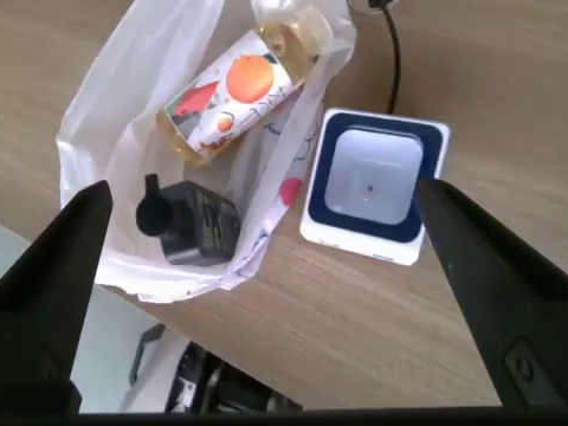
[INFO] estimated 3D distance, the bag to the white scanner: 10.3 inches
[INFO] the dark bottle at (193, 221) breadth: 2.5 inches
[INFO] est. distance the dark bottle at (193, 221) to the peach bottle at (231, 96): 4.9 inches
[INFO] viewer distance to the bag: 15.0 inches
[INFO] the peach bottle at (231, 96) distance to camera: 13.4 inches
